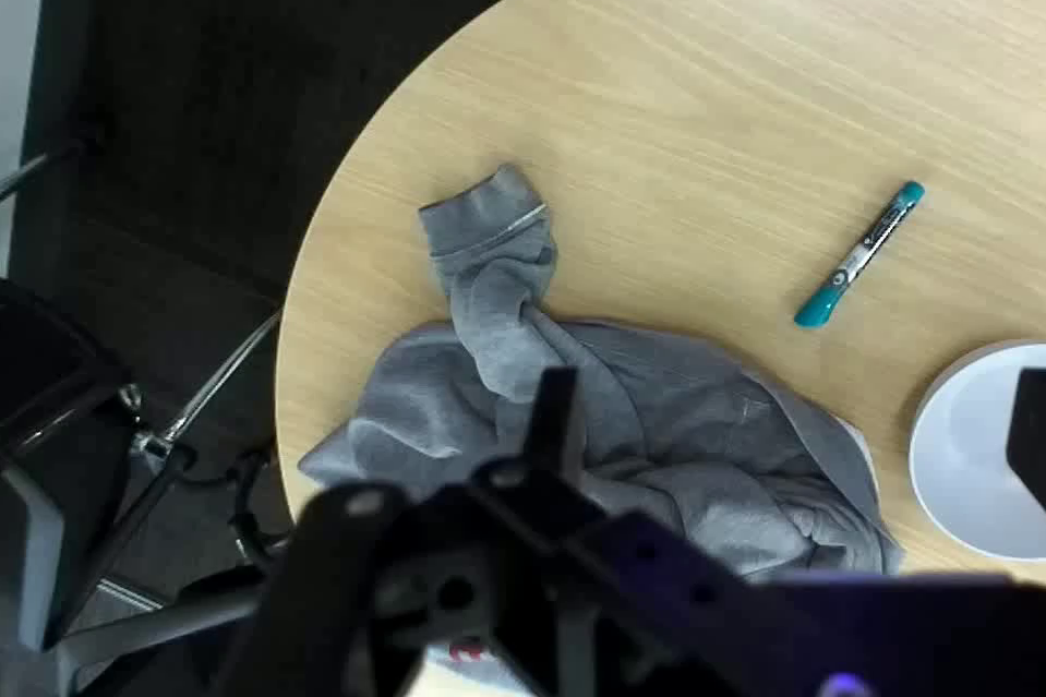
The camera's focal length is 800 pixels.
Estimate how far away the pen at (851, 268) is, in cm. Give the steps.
Physical span ≈ 13.3 cm
Edge pixels: (803, 326), (922, 185)
Span in pixels = √((922 − 803)² + (326 − 185)²) = 185 px
Depth = focal length × physical span ÷ span in pixels = 800 × 13.3 ÷ 185 = 57.5 cm
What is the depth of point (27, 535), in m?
0.985
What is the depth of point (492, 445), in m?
0.626
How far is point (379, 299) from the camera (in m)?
0.665
